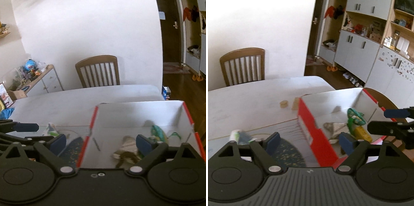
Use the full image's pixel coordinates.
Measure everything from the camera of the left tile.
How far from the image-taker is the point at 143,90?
0.571 m

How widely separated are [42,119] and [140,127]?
18.72 inches

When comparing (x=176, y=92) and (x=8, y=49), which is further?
(x=176, y=92)

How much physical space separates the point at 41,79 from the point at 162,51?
133.1 cm

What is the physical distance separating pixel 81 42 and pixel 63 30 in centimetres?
25.9

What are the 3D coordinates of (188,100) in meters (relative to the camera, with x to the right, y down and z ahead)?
(1.316, -0.060, 1.484)

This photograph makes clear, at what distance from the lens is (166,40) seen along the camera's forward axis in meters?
2.212

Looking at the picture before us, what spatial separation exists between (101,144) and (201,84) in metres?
2.387

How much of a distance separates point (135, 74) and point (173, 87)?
1006 mm

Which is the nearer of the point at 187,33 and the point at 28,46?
the point at 28,46

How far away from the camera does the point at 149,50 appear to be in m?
1.117

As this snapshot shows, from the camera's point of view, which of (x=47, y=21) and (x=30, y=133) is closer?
(x=30, y=133)

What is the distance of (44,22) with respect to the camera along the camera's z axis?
978 mm

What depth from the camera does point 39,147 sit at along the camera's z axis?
74 mm

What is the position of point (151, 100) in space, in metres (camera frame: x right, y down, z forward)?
(0.218, -0.013, 0.500)

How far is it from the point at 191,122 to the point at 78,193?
1.019 feet

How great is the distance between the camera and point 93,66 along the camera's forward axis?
128.2 cm

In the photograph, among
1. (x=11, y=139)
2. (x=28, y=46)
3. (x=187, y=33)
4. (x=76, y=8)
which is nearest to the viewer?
(x=11, y=139)

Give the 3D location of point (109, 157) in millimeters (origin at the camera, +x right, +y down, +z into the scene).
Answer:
(20, 164, 328)

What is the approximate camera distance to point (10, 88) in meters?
0.922

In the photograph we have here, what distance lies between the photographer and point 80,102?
60.6 cm

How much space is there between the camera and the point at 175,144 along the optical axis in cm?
30.6

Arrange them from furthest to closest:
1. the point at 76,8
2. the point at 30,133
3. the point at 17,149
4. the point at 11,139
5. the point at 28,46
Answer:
the point at 28,46 > the point at 76,8 > the point at 30,133 > the point at 11,139 > the point at 17,149
